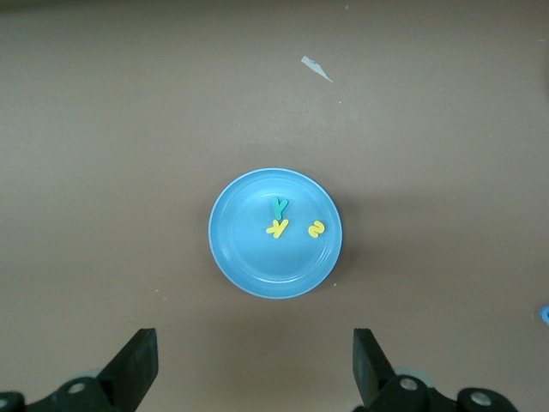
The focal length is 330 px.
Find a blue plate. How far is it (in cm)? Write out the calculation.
Pixel: (283, 266)
Endpoints: (208, 233), (341, 233)
Size in pixels = 341 - 208 = 133 px
Real size ≈ 19.6 cm
Depth = focal length · real size / size in pixels = 330 · 19.6 / 133 = 48.6 cm
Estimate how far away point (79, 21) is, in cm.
49.0
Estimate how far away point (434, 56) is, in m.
0.45
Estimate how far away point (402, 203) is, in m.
0.48
